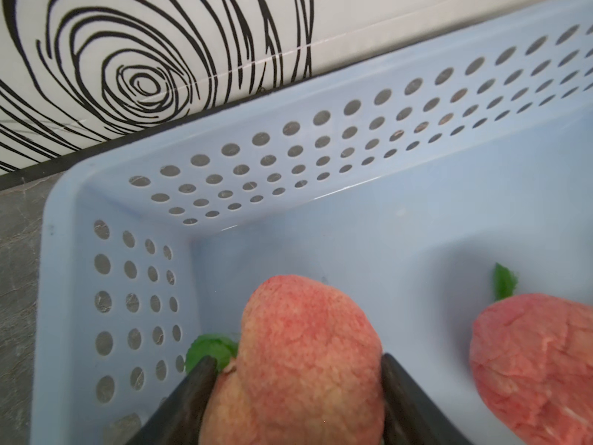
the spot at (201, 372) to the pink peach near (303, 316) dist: 3.8 cm.
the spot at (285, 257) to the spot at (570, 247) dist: 16.9 cm.
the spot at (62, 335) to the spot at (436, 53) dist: 17.2 cm.
